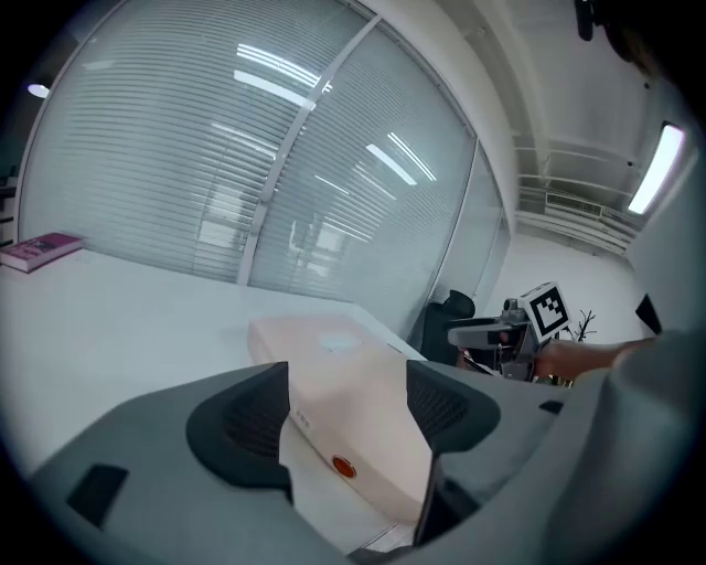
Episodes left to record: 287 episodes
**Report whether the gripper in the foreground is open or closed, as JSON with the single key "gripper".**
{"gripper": "open"}

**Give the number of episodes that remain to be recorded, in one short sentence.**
There are 287 episodes left to record.

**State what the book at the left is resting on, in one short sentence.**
The book is on the white table.

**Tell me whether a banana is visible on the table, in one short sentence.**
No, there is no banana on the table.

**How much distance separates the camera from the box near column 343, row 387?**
0.187 metres

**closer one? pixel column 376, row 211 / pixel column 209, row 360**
pixel column 209, row 360

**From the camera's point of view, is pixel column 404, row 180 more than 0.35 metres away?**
yes

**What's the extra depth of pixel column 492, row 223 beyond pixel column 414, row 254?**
0.587 metres

